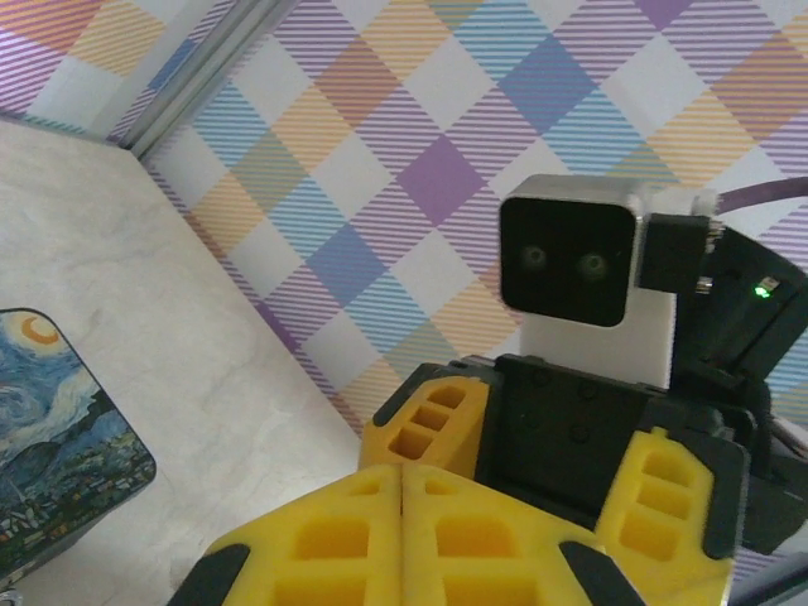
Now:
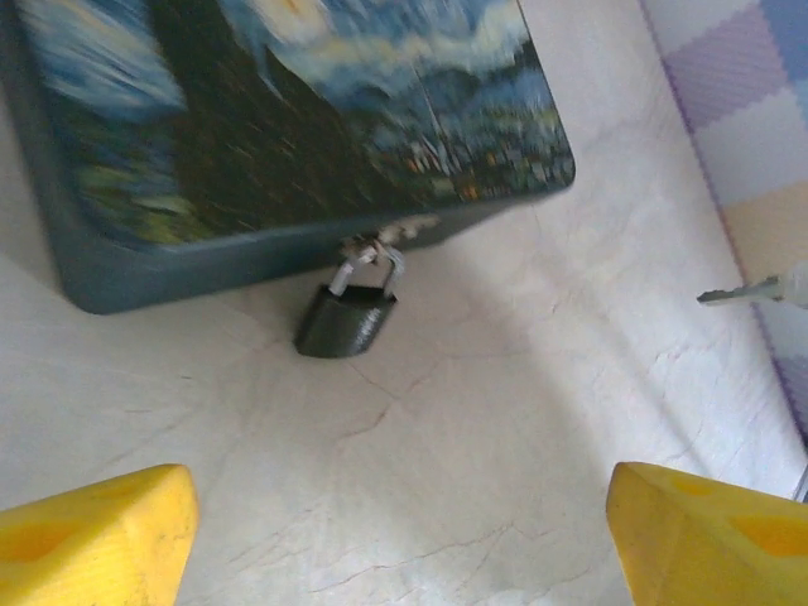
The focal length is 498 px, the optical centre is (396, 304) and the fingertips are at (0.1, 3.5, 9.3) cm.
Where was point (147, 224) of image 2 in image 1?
out of view
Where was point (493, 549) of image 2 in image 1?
out of view
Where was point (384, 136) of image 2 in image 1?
out of view
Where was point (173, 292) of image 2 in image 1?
out of view
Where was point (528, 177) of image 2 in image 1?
[113, 492]
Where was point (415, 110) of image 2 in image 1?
[0, 494]
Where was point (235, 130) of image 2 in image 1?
out of view
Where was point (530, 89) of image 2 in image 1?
[106, 426]
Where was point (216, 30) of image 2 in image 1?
out of view
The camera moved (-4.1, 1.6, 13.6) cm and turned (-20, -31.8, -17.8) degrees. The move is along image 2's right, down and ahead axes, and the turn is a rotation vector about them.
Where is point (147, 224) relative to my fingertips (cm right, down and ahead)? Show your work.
In image 1: out of view, so can't triangulate
Depth ≈ 9.5 cm
Right of the camera = (x - centre x) * depth / focal length = (147 - 396) * 9.5 / 498 = -4.8 cm
Down from the camera = (y - centre y) * depth / focal length = (224 - 304) * 9.5 / 498 = -1.5 cm
Offset = (right, down, depth) - fingertips = (-4.8, -1.5, 9.5) - (0.1, 3.5, 9.3) = (-4.9, -5.0, 0.2) cm
If I closed now, would that point be between the fingertips? no
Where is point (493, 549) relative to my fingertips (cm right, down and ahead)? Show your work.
In image 1: out of view, so can't triangulate
Depth ≈ 22.5 cm
Right of the camera = (x - centre x) * depth / focal length = (493 - 396) * 22.5 / 498 = 4.4 cm
Down from the camera = (y - centre y) * depth / focal length = (549 - 304) * 22.5 / 498 = 11.1 cm
Offset = (right, down, depth) - fingertips = (4.4, 11.1, 22.5) - (0.1, 3.5, 9.3) = (4.3, 7.6, 13.2) cm
If I closed now, would that point be between the fingertips? no
